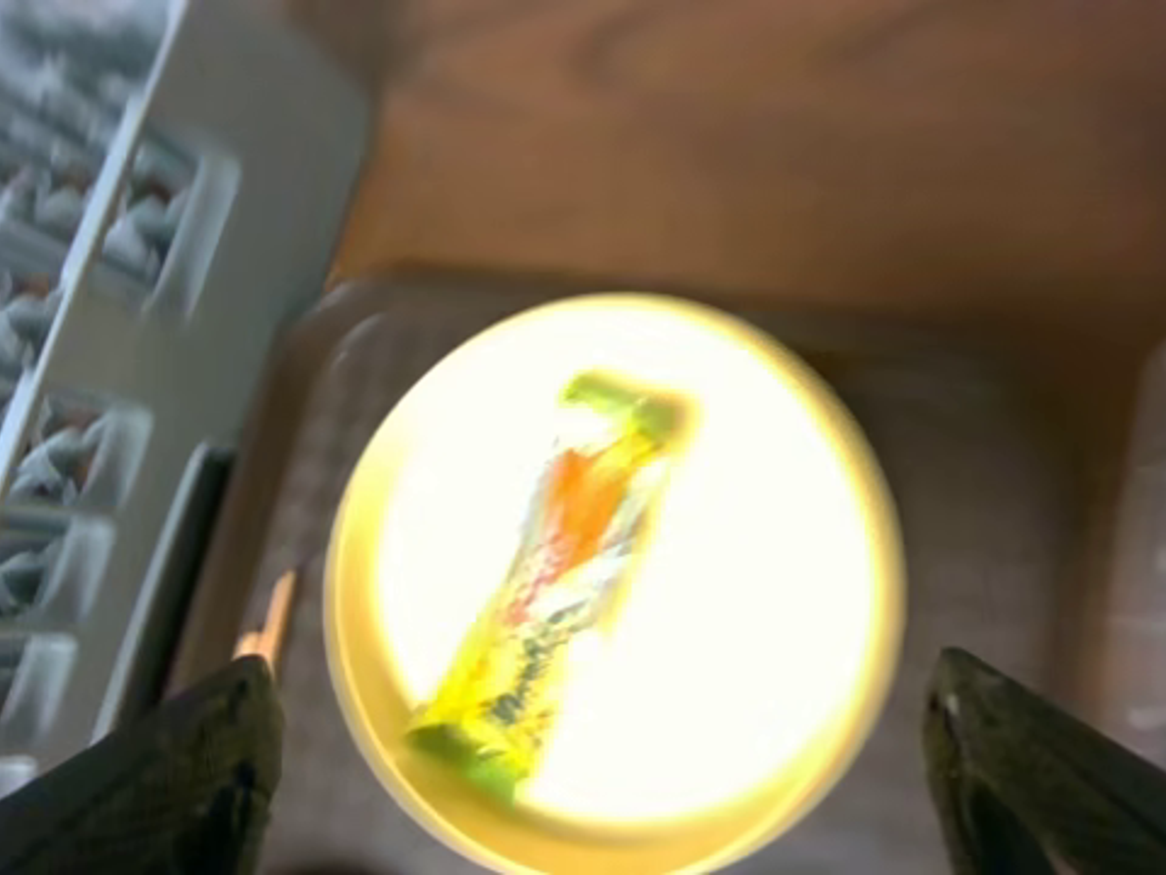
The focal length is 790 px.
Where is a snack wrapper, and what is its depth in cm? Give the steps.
Location: (482, 725)
Edges: (464, 773), (638, 390)
Size in the image = sqrt((638 - 464)^2 + (773 - 390)^2) = 421 px
Physical size ≈ 14.0 cm
Depth = focal length * physical size / size in the image = 790 * 14.0 / 421 = 26.3 cm
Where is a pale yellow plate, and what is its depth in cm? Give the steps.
Location: (725, 693)
Edges: (326, 584), (902, 584)
Size in the image = 902 - 326 = 576 px
Physical size ≈ 19.4 cm
Depth = focal length * physical size / size in the image = 790 * 19.4 / 576 = 26.6 cm
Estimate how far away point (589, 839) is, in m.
0.246
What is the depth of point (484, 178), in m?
0.331
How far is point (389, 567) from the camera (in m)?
0.287
